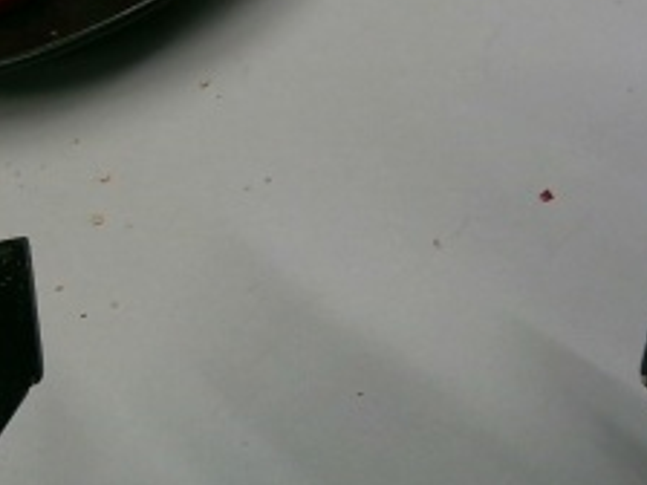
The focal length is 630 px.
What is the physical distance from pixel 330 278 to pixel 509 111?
2.42 inches

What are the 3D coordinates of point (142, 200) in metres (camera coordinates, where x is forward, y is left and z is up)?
(0.157, 0.046, 0.011)

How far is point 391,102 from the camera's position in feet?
0.53

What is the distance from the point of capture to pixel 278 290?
13.9 cm

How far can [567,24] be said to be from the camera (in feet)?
0.55

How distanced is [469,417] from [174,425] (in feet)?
0.19

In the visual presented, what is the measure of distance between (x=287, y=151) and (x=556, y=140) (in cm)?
6.4

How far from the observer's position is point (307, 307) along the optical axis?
13.6 centimetres

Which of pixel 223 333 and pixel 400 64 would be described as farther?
pixel 400 64

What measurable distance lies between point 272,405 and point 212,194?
56 millimetres

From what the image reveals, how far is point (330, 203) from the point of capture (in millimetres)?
148

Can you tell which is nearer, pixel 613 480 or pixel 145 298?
pixel 613 480

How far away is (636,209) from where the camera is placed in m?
0.14

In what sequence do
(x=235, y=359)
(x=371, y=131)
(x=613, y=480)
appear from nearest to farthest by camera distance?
(x=613, y=480), (x=235, y=359), (x=371, y=131)

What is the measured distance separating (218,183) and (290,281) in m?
0.04

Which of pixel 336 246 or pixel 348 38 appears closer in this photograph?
pixel 336 246

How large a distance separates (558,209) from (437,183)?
0.03m

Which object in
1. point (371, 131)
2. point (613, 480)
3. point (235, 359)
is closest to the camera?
point (613, 480)

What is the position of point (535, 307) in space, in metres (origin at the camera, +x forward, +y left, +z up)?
(0.128, -0.042, -0.013)

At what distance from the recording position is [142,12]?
0.16 m

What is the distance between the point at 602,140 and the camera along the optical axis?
0.15 metres

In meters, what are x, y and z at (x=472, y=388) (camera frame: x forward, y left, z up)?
(0.122, -0.028, -0.027)

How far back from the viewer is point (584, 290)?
0.13 meters
